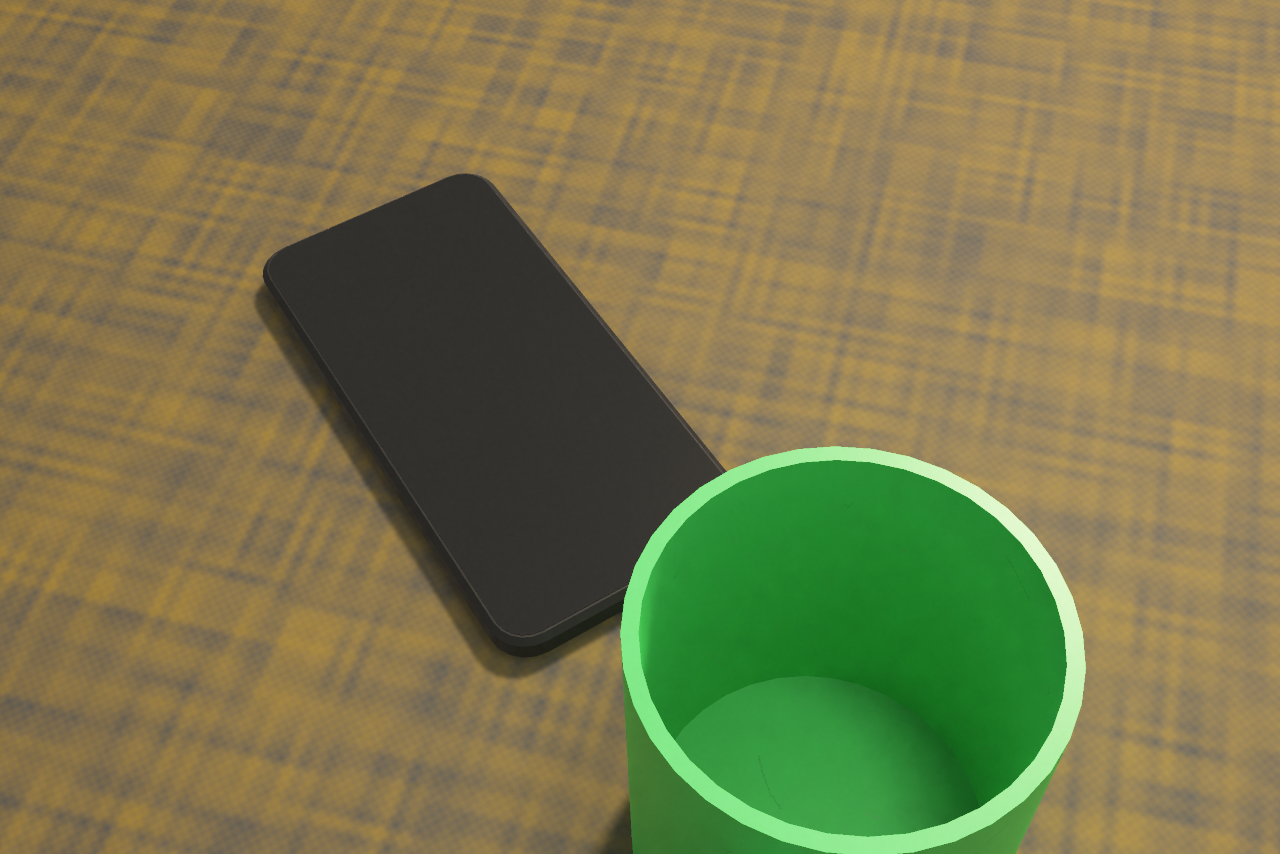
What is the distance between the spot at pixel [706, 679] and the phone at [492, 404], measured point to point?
That's roughly 0.097 m.
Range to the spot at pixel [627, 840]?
It's 0.323 m away.
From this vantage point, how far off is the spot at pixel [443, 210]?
Estimated at 0.424 m.
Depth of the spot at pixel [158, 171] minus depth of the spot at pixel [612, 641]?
The spot at pixel [158, 171] sits 0.095 m further back.
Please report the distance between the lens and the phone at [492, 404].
Looks like 0.383 m.
